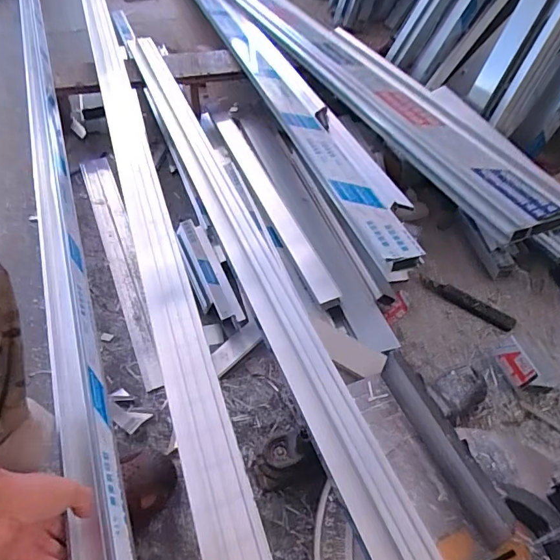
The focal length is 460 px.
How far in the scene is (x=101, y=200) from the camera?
3.508ft

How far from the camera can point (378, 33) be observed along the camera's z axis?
1.531 metres

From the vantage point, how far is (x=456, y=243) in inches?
36.91

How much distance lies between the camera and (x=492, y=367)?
757mm

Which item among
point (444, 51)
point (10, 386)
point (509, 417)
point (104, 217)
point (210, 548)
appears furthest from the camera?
point (444, 51)

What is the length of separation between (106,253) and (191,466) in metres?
0.569

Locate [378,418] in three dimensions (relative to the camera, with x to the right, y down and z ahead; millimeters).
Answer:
(125, 176, 575)

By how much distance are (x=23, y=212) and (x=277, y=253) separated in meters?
0.620

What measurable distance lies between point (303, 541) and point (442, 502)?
0.664ft

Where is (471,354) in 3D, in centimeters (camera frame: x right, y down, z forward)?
(32.9, 12.8, 78.1)

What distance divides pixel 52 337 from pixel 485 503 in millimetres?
593

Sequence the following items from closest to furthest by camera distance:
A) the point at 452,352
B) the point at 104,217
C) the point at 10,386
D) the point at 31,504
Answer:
the point at 31,504, the point at 10,386, the point at 452,352, the point at 104,217

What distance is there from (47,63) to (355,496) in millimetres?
1455

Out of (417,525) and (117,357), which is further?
(117,357)

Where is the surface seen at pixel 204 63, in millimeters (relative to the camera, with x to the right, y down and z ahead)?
(-187, -533, 1139)

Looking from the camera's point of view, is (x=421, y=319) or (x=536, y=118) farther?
(x=536, y=118)

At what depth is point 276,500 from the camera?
628mm

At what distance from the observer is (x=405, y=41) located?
4.125 feet

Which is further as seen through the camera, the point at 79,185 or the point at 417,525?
the point at 79,185

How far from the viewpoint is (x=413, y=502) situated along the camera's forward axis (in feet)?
1.671

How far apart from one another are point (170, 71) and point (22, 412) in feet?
3.187

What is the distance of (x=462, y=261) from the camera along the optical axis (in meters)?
0.909

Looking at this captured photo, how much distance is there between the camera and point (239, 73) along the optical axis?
1.147 metres
